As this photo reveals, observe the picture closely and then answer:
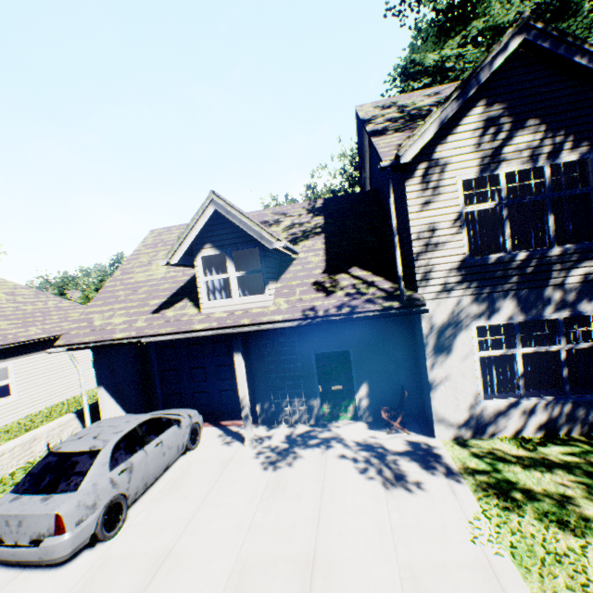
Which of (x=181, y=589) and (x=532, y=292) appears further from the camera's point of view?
(x=532, y=292)

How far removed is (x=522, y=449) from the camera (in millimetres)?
6617

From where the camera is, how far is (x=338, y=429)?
28.2ft

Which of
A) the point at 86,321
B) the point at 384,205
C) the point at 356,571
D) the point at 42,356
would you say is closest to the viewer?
the point at 356,571

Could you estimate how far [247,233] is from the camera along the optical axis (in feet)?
27.0

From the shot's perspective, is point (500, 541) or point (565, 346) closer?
point (500, 541)

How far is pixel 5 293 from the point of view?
52.1 ft

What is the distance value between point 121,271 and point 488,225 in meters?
12.4

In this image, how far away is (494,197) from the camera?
7.20m

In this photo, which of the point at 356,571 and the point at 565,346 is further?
the point at 565,346

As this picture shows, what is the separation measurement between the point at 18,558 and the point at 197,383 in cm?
656

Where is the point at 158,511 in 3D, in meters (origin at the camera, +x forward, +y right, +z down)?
(6.10, -2.83, 4.43)

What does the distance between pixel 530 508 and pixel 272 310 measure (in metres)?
6.36

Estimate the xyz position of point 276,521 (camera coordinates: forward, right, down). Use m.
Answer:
(5.45, -0.37, 4.13)

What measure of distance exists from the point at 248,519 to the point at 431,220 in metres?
7.52

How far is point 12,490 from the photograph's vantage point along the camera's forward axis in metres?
5.48

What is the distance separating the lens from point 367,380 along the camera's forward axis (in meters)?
8.88

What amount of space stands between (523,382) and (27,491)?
10.8 metres

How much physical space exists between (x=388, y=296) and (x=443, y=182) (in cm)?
302

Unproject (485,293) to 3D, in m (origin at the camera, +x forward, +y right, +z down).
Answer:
(7.09, 4.53, -0.08)

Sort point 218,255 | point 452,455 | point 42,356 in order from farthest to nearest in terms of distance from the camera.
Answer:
point 42,356 > point 218,255 > point 452,455

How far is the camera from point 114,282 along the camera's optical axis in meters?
11.0

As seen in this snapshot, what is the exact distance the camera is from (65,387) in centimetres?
1556
